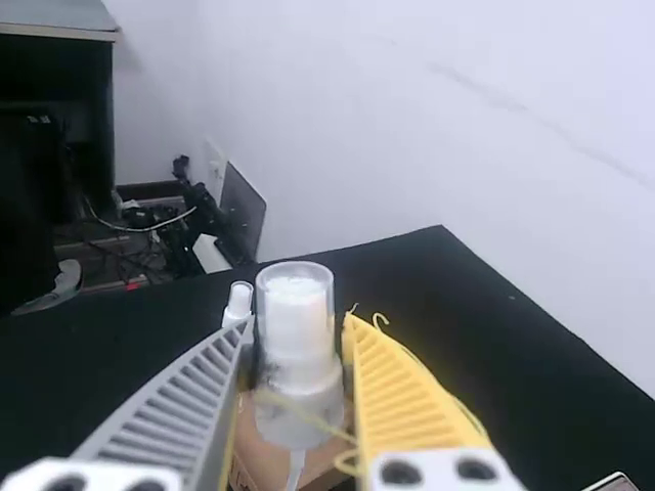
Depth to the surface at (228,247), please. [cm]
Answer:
163.9 centimeters
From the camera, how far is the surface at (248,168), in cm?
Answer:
144.9 centimeters
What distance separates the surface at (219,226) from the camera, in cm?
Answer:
170.0 centimeters
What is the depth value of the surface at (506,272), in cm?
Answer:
74.2 centimeters
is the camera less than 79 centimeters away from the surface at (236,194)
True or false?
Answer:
False
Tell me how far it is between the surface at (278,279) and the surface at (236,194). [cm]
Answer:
146.9 centimeters
